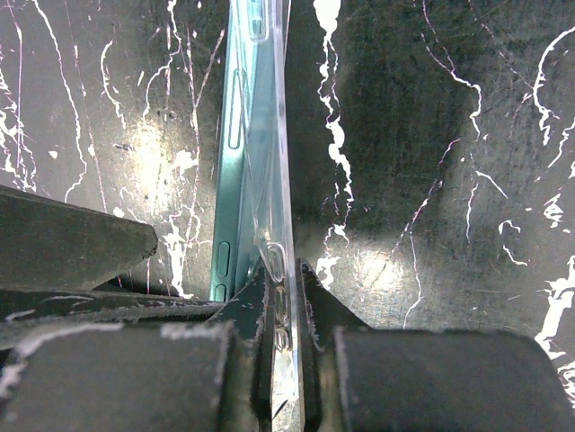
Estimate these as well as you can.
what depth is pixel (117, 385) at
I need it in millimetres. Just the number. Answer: 31
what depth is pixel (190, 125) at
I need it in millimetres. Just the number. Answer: 170
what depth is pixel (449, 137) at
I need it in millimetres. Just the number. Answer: 143
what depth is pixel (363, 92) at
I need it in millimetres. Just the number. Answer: 145
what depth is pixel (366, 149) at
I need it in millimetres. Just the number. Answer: 153
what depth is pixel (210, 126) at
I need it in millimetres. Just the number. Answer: 167
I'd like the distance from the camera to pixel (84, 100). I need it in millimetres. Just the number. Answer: 180
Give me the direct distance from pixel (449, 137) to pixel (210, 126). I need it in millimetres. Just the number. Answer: 106
